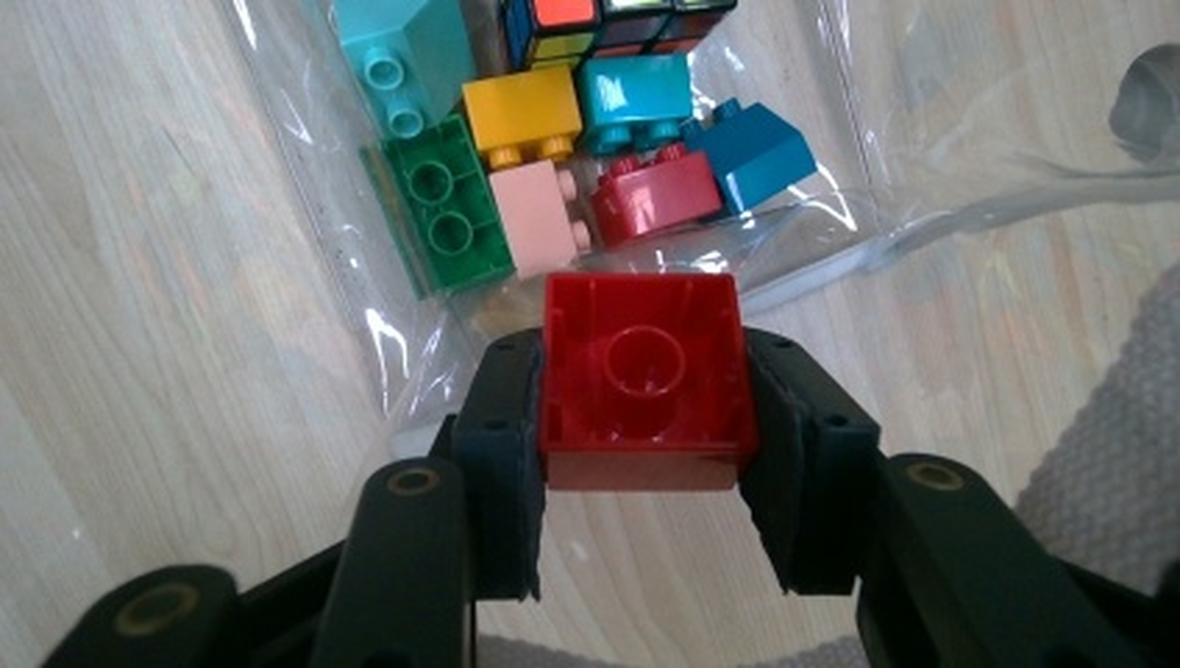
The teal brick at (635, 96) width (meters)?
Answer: approximately 0.033 meters
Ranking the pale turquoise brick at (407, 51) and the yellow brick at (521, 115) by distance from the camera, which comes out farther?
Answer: the yellow brick
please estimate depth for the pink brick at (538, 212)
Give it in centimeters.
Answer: approximately 17.7 centimeters
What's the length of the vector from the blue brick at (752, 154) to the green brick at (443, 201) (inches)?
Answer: approximately 3.8 inches
